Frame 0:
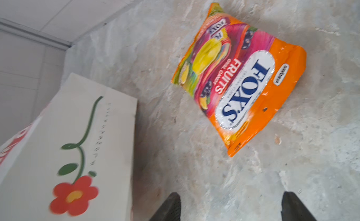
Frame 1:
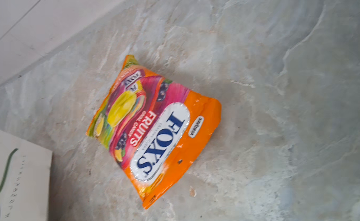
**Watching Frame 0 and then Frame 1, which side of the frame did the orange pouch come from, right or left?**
right

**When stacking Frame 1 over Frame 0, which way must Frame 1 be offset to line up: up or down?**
up

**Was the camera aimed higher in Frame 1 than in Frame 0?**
yes

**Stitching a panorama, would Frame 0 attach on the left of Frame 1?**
yes

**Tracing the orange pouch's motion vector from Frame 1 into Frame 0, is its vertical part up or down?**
up

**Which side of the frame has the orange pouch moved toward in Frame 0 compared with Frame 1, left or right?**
right

